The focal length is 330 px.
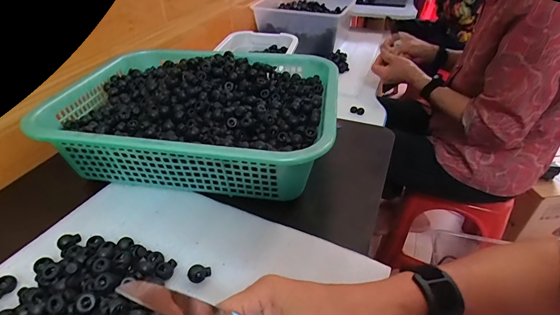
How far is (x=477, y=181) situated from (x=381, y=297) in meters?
0.683

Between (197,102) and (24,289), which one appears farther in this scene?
(197,102)

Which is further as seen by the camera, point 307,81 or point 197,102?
point 307,81

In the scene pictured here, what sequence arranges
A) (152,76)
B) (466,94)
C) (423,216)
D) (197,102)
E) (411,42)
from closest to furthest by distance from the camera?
1. (197,102)
2. (152,76)
3. (466,94)
4. (411,42)
5. (423,216)

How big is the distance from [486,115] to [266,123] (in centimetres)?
50.4

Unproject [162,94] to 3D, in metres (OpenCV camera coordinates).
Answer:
(-0.176, -0.094, 0.488)

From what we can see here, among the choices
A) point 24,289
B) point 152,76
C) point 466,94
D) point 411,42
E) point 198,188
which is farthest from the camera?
point 411,42

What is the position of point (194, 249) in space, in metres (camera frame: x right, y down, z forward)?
(-0.095, 0.102, 0.361)

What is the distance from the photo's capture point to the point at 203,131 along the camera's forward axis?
17.67 inches

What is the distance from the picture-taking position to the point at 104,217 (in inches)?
15.84

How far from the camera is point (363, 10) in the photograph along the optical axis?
1.801 m

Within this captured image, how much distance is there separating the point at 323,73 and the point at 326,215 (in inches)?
9.66

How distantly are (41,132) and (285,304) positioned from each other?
35.1 centimetres

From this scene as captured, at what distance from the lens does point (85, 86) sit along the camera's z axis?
50.8cm

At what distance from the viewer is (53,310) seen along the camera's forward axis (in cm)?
27.7

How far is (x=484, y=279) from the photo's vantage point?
0.278 meters

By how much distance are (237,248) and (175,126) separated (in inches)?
7.89

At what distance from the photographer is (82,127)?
1.481ft

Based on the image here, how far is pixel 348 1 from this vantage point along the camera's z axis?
4.330ft

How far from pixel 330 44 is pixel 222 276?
92.7 cm

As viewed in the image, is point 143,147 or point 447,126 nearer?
point 143,147

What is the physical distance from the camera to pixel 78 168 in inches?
17.20

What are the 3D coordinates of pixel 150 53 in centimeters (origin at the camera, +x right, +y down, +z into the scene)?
(-23.7, -19.1, 60.0)
